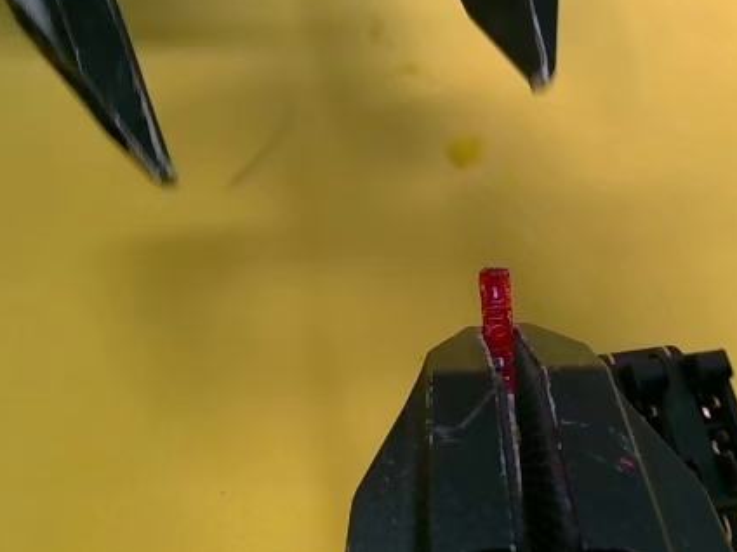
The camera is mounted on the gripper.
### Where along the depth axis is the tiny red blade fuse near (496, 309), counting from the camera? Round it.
About 0.10m.

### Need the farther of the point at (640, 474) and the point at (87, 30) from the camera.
The point at (87, 30).

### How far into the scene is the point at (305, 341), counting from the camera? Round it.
About 0.17m.

